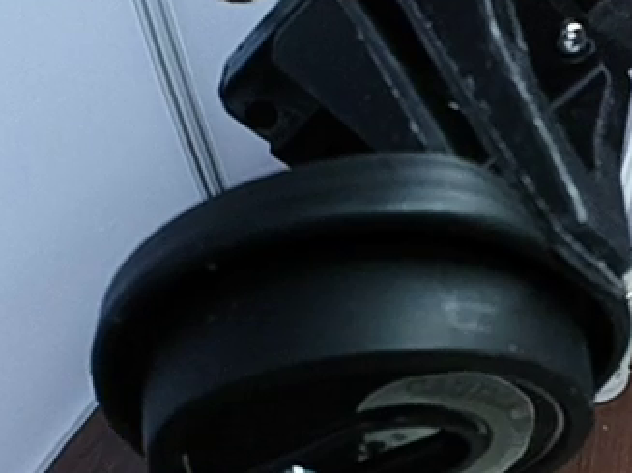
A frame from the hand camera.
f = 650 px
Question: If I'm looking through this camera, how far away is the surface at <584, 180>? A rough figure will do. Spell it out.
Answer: Eight centimetres.

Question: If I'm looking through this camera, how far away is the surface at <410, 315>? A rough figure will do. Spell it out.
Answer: Seven centimetres.

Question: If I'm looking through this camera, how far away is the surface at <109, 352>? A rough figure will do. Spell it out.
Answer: Nine centimetres.

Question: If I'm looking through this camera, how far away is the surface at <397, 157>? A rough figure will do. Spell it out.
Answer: Eight centimetres.

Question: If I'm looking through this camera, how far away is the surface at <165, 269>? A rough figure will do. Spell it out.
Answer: Eight centimetres.

